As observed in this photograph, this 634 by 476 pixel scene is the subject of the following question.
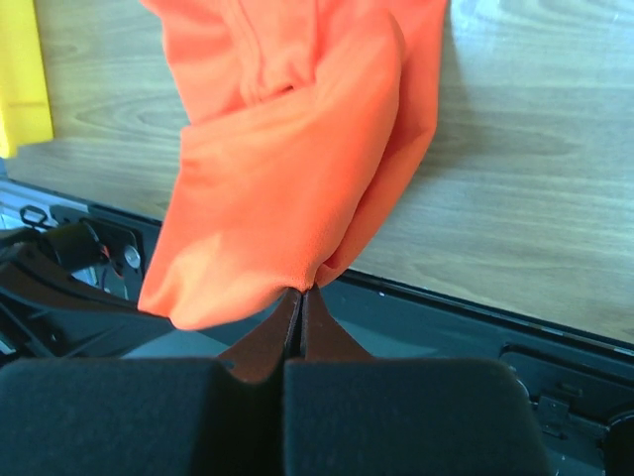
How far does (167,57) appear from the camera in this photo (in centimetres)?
33.1

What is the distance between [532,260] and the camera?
248mm

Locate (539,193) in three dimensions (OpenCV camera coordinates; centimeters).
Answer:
(13.3, -2.8, 23.3)

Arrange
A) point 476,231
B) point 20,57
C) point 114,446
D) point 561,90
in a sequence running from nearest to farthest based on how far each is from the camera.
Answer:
1. point 114,446
2. point 561,90
3. point 476,231
4. point 20,57

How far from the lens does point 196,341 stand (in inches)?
18.79

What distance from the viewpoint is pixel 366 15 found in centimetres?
24.4

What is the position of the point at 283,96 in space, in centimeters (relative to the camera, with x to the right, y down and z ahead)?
(-2.7, -10.8, 29.2)

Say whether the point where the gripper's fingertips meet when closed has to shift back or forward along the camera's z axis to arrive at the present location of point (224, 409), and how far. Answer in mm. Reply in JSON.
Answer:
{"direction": "back", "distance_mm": 107}

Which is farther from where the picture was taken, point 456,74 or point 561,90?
point 456,74

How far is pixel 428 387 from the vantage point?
0.033 meters

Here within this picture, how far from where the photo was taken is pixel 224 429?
43 millimetres

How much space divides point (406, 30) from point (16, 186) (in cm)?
64.5

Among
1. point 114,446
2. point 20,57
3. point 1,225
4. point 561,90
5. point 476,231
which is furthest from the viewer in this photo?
point 1,225

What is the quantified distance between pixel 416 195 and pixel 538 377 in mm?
149

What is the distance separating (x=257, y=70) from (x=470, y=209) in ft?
0.621

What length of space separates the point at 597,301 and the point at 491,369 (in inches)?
10.11

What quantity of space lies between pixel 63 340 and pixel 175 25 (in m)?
0.263

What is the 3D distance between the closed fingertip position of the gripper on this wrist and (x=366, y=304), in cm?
18.8

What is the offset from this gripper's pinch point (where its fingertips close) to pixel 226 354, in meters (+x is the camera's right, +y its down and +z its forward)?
(-0.014, 0.005, -0.066)

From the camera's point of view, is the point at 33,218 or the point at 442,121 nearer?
the point at 442,121

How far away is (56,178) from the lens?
1.743ft

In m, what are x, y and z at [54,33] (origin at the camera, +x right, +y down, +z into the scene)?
(-0.295, -0.230, 0.428)

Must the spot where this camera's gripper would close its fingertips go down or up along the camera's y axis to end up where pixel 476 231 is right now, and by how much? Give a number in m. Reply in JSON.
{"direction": "up", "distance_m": 0.025}

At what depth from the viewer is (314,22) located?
0.864 ft

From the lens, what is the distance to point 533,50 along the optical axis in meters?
0.212

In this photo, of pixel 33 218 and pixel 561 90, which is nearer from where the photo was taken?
pixel 561 90

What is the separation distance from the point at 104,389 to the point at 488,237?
26.0cm
